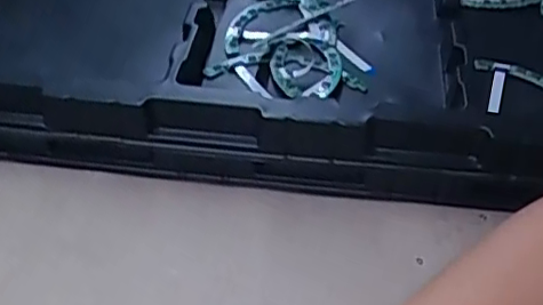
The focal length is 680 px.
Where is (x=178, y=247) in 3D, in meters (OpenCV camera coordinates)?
(-0.046, 0.047, 0.342)

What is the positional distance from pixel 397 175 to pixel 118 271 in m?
0.15

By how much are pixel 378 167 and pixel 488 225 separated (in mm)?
66

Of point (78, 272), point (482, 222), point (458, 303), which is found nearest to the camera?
point (458, 303)

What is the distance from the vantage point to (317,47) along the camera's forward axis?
1.387ft

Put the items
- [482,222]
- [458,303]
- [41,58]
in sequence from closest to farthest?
[458,303] < [482,222] < [41,58]

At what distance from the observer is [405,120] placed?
35.3 centimetres

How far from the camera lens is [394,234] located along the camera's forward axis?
35.3cm

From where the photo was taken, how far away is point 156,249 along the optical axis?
1.111 feet

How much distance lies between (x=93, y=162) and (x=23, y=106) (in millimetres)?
47

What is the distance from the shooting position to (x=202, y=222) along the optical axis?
354 millimetres

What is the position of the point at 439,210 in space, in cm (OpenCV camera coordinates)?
(9.0, 3.1, 36.2)

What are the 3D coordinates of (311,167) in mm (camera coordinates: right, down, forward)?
(21, 8, 364)

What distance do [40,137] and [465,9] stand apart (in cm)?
28.0

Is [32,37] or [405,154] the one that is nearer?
[405,154]

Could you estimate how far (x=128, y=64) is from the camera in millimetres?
396

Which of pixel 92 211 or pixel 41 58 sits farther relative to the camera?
pixel 41 58

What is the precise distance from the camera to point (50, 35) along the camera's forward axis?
17.25 inches

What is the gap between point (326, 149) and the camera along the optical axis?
1.164 feet

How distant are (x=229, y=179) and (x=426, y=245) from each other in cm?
11.2

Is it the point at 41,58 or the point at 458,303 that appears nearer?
the point at 458,303

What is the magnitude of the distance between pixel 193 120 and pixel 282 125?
0.05 metres

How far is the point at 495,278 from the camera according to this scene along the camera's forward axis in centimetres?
26.2
